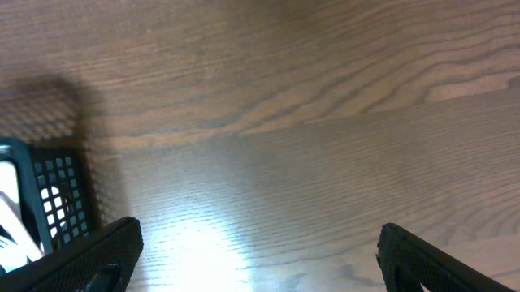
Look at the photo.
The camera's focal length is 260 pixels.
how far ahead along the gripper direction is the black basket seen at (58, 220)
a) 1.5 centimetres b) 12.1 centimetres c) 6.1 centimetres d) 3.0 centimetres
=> b
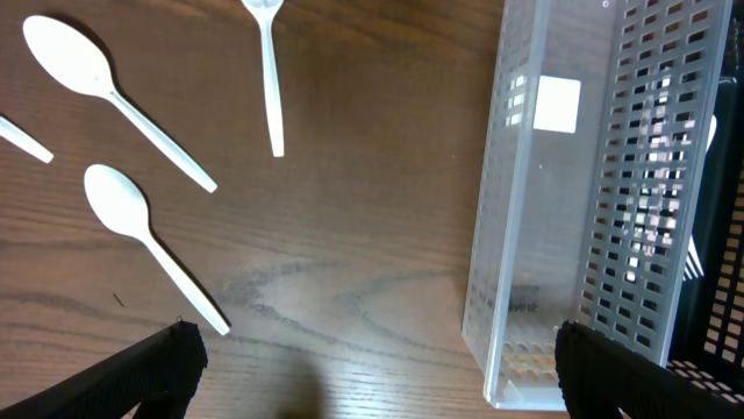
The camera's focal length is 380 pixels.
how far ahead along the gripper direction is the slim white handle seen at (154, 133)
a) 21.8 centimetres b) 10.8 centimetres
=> a
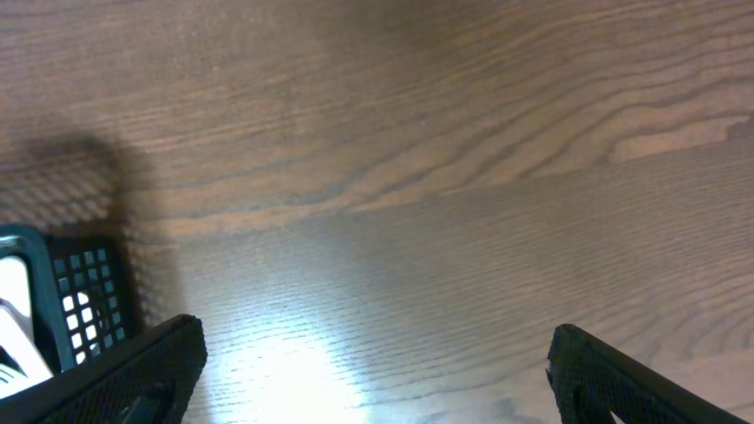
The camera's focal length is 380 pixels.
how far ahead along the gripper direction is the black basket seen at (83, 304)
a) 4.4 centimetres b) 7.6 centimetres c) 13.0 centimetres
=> c
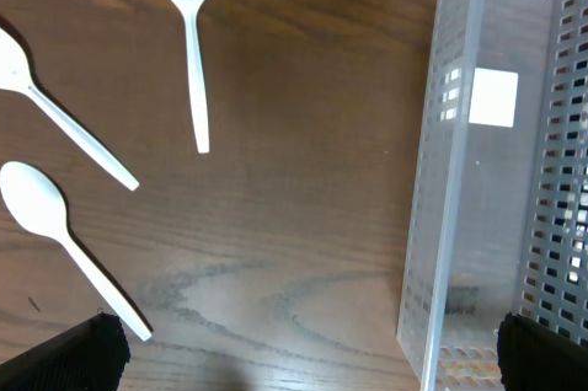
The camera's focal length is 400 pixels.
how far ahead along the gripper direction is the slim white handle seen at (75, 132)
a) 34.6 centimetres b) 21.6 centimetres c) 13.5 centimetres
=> b
